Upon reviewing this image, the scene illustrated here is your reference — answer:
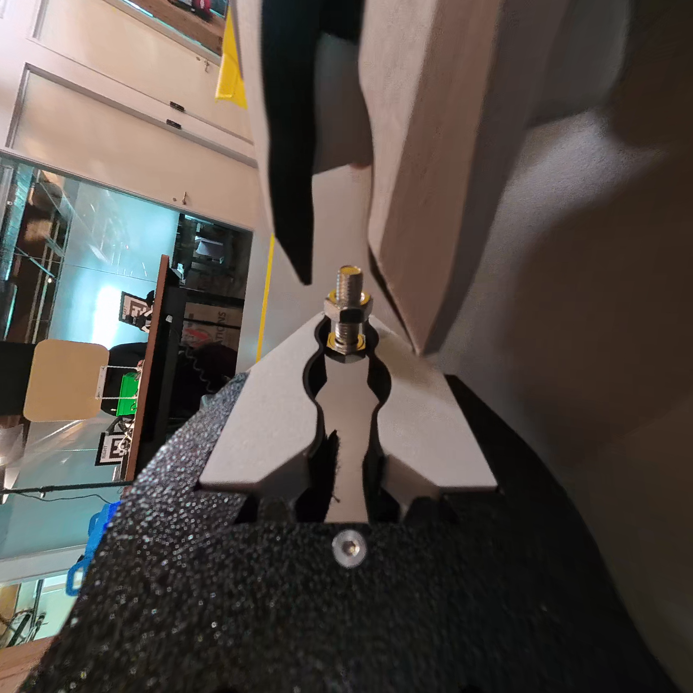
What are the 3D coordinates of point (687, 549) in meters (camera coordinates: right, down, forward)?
(0.079, 0.047, 0.067)

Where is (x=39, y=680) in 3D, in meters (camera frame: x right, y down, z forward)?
(-0.042, 0.046, 0.040)

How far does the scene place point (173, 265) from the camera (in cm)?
350.7

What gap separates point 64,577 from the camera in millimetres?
4480

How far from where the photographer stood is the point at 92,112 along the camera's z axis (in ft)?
10.363

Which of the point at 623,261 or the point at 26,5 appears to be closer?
the point at 623,261

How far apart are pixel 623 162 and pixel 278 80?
0.341 feet

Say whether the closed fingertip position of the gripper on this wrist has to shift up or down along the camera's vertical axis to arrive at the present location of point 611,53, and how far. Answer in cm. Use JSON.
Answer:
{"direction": "up", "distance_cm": 4.2}

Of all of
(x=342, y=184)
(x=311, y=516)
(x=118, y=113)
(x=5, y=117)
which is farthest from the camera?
(x=118, y=113)

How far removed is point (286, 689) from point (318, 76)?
13.3 cm

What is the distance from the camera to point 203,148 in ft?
12.234

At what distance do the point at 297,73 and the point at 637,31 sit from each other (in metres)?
0.104

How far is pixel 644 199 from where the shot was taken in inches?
3.22

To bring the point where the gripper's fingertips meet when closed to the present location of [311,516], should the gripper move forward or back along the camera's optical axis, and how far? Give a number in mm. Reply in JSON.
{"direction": "forward", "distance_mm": 54}

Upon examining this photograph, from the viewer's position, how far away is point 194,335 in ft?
11.968

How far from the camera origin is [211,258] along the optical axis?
3.798 meters

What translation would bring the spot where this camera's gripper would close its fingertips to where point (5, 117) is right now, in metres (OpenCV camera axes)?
(-3.255, -2.169, 2.621)

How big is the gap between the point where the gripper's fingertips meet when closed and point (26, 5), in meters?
5.403

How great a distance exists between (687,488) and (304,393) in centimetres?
9.6

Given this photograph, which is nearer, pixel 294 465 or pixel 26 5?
pixel 294 465

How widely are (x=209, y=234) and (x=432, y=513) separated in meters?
4.393

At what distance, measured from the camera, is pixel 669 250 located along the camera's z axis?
0.250ft

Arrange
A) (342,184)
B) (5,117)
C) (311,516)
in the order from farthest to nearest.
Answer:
(5,117)
(342,184)
(311,516)

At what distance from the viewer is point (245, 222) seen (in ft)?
12.880

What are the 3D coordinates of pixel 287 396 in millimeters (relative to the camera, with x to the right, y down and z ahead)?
(-17, 15, 86)

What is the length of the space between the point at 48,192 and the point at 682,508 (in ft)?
14.977

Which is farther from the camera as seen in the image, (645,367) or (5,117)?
(5,117)
